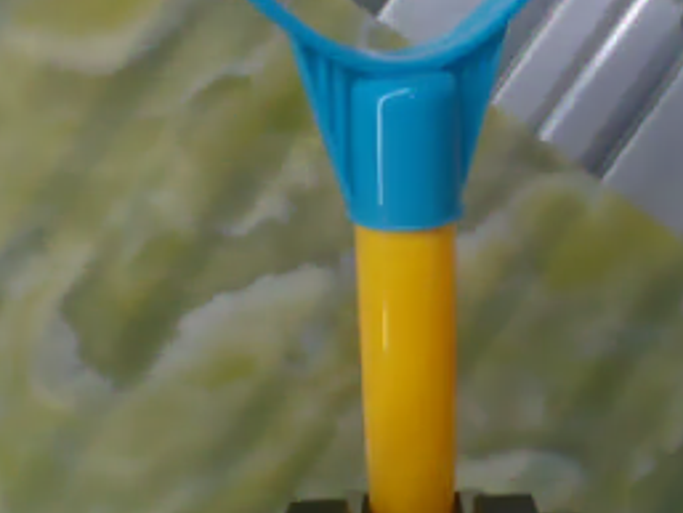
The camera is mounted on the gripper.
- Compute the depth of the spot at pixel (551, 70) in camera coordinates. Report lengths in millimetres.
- Roughly 330mm from the viewpoint.
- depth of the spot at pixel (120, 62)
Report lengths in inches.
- Around 12.7in.
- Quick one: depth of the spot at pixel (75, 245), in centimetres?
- I'd say 33.3cm.
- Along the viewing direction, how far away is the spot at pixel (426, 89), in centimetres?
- Approximately 13.2cm.
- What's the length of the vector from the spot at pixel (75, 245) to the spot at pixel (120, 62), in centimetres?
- It comes to 5.1cm.
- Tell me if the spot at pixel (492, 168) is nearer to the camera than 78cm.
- yes
